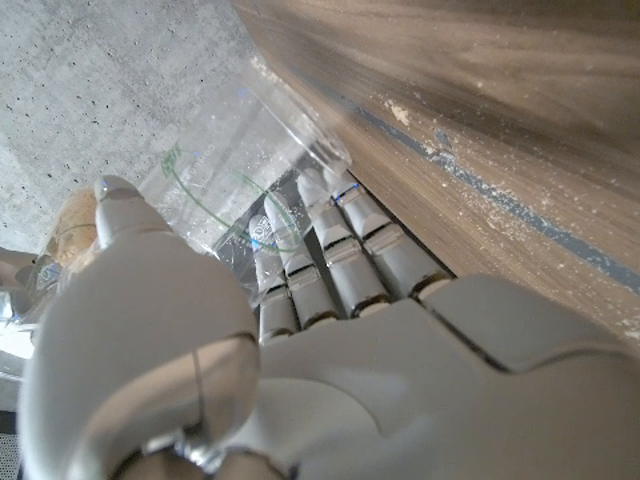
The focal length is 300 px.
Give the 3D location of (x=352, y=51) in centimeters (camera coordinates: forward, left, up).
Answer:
(28.6, -2.7, 15.9)

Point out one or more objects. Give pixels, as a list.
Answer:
- clear wall (212, 187)

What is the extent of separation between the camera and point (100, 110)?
2.079 ft

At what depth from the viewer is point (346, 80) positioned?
346 mm

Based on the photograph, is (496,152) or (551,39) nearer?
(551,39)

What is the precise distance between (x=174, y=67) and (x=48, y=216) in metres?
0.50

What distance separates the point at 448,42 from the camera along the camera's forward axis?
0.593 ft

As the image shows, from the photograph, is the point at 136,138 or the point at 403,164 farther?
the point at 136,138

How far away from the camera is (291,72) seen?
1.796 ft

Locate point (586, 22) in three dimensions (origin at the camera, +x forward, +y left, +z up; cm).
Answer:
(12.1, -9.0, 6.9)

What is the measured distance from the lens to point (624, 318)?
0.707 ft

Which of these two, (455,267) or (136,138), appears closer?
(455,267)

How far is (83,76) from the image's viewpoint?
58.6cm

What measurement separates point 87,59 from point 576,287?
0.85 meters

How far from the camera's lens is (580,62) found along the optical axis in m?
0.13

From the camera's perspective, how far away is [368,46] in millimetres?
255

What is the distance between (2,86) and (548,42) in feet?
2.88

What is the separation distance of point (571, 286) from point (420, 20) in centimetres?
19.6
